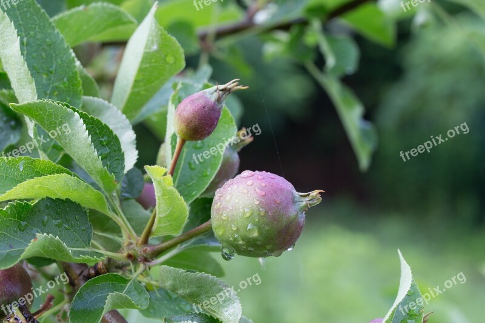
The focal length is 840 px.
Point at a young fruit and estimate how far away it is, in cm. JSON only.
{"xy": [259, 214], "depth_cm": 21.4}
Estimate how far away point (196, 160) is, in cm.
26.0
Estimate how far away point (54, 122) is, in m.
0.23
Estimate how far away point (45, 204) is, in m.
0.23
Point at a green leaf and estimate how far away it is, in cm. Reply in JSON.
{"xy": [188, 158], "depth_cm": 26.3}
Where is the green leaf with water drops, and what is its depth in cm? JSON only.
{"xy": [145, 66], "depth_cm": 26.5}
